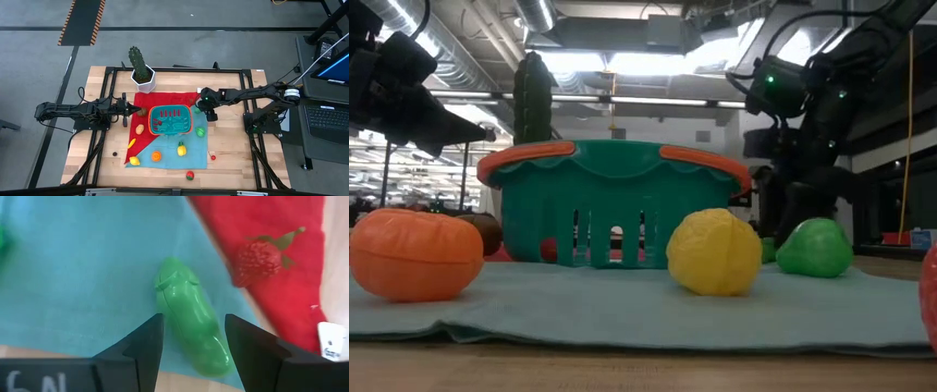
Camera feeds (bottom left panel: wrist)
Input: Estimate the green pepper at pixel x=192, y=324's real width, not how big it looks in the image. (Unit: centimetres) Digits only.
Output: 3
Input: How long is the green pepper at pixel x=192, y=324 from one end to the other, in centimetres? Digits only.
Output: 9
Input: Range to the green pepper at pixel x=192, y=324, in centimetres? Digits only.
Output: 11
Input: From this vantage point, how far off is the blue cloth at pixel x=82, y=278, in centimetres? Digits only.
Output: 12
